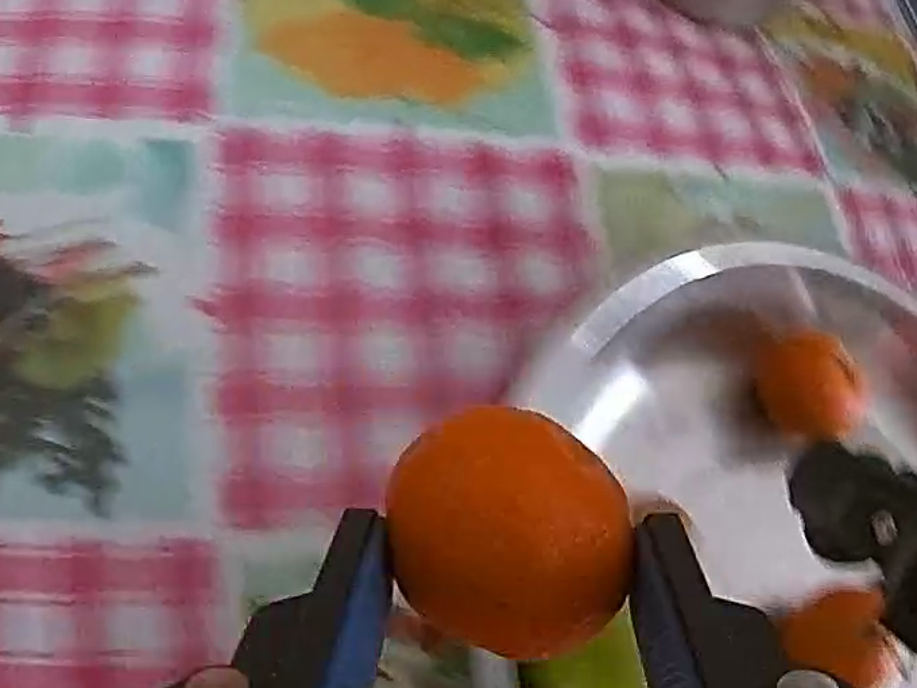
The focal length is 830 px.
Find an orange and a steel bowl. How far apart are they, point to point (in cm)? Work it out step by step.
Orange: pixel (511, 542), depth ≈ 11.1 cm
Steel bowl: pixel (646, 378), depth ≈ 24.7 cm
Offset across the image ≈ 4.4 cm
Depth offset = 24.7 − 11.1 = 13.6 cm
Straight-line distance = √(offset across the image² + depth offset²) = √(4.4² + 13.6²) = 14.3 cm
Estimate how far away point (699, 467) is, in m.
0.246
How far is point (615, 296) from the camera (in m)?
0.222
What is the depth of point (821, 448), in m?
0.182
